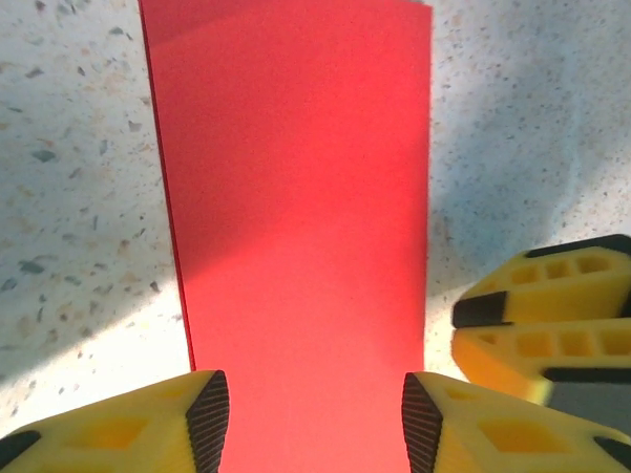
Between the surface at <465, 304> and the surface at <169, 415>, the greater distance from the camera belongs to the surface at <465, 304>.
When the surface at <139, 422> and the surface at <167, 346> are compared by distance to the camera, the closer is the surface at <139, 422>.
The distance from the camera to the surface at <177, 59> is 105 mm.
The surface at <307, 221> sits 137 mm from the camera.
